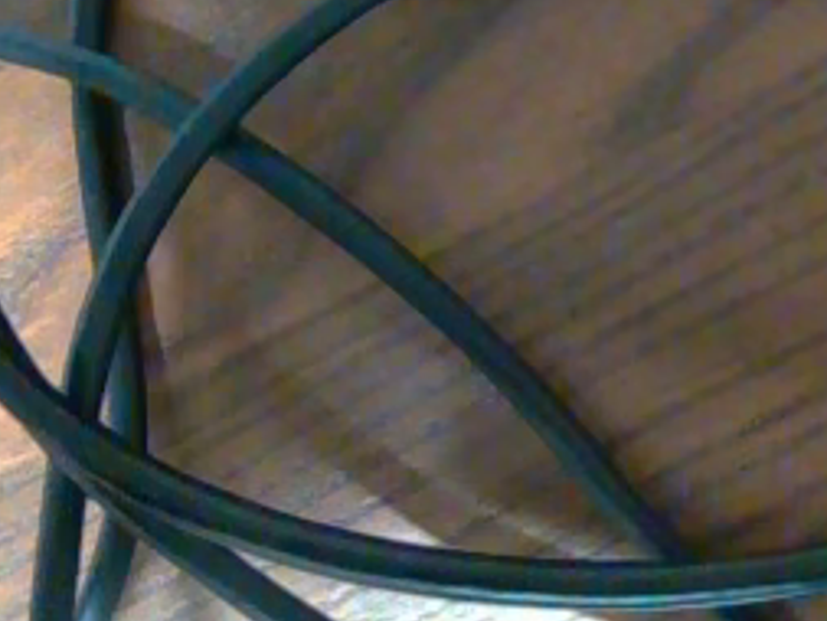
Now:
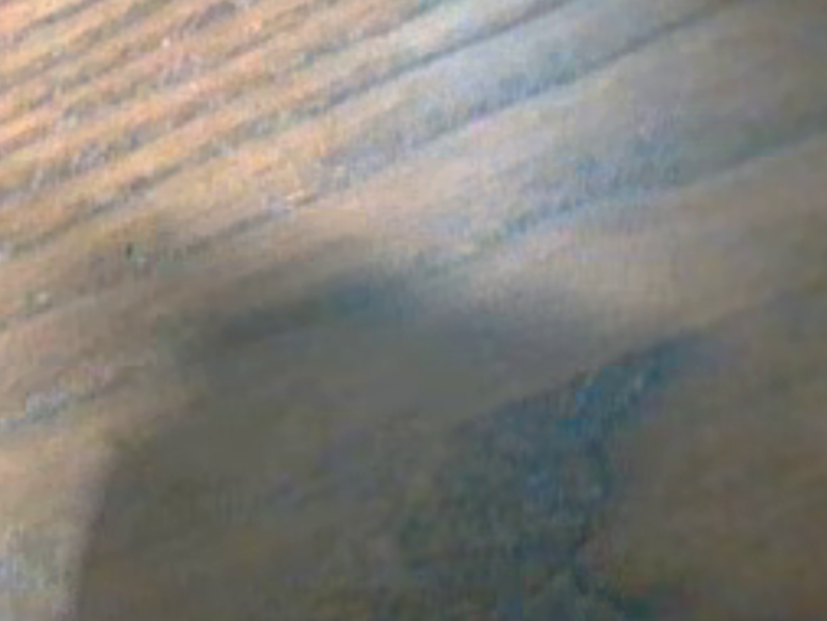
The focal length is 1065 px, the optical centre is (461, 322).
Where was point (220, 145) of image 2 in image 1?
out of view
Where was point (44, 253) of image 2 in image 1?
out of view
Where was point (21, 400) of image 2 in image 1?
out of view
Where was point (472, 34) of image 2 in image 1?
out of view
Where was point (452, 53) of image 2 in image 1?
out of view
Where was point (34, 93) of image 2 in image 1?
out of view
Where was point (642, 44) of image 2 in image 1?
out of view
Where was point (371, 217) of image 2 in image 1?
out of view
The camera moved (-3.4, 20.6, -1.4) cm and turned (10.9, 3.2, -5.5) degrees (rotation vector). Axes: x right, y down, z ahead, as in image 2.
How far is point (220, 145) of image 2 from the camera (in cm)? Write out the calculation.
Match in image 1: out of view, so can't triangulate
Depth by eye: about 11.5 cm
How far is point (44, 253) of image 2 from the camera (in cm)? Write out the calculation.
Match in image 1: out of view, so can't triangulate
Depth by eye: about 11.7 cm
